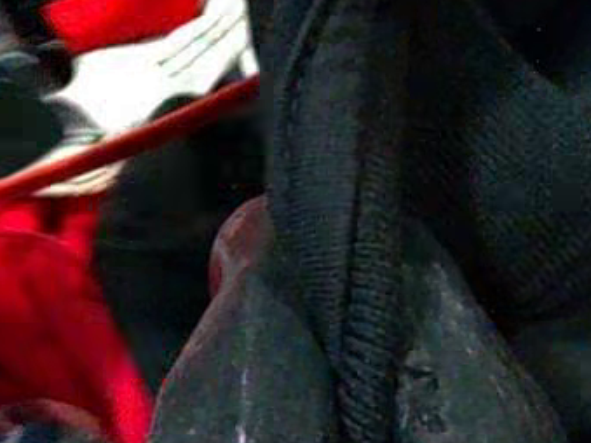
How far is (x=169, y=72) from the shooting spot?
284 millimetres

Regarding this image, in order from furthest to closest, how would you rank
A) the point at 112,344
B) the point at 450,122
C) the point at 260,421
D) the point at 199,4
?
the point at 199,4 → the point at 112,344 → the point at 450,122 → the point at 260,421

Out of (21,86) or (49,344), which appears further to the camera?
(49,344)

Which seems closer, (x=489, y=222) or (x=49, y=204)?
(x=489, y=222)

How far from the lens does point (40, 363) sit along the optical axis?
191mm

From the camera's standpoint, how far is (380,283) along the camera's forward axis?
0.063 meters

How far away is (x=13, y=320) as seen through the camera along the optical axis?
0.195 metres

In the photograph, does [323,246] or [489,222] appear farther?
[489,222]

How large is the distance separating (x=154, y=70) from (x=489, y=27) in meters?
0.217

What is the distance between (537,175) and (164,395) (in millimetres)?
58

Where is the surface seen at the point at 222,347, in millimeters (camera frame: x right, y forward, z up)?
(-7, 63, -11)

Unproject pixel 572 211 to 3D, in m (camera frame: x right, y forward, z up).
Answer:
(0.037, 0.096, 0.001)

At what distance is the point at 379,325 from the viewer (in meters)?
0.062

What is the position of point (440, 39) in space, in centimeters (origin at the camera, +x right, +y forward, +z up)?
(1.8, 8.7, 2.3)

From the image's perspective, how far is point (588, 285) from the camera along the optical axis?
10.2 centimetres

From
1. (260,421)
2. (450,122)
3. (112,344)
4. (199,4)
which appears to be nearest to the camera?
(260,421)

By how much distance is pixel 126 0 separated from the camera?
1.010ft

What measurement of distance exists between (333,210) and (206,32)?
0.816ft

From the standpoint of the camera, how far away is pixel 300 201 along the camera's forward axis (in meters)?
0.067

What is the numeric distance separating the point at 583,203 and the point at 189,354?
0.059 m

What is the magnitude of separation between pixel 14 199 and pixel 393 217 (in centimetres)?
17.7

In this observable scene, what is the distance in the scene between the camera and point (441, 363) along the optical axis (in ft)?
0.202
